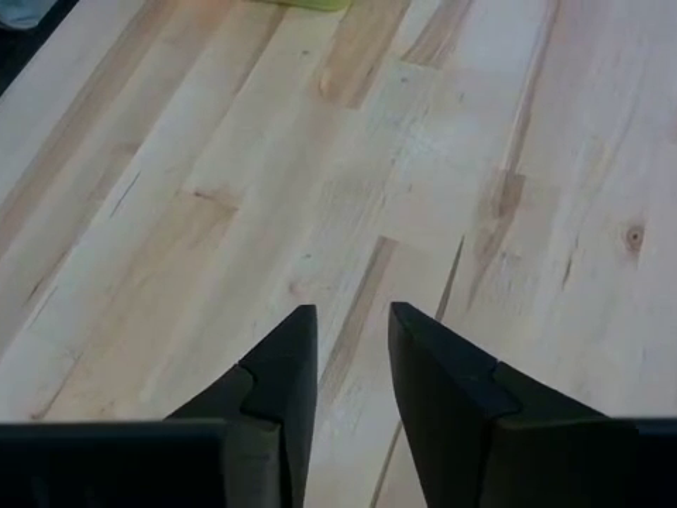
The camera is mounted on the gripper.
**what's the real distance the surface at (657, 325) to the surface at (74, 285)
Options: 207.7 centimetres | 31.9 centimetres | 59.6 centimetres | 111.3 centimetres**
31.9 centimetres

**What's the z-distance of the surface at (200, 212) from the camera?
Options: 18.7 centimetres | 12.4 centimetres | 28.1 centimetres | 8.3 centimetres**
28.1 centimetres

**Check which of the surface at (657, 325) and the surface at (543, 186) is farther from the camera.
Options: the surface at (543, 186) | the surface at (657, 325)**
the surface at (543, 186)

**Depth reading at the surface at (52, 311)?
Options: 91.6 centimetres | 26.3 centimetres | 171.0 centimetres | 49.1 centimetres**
26.3 centimetres

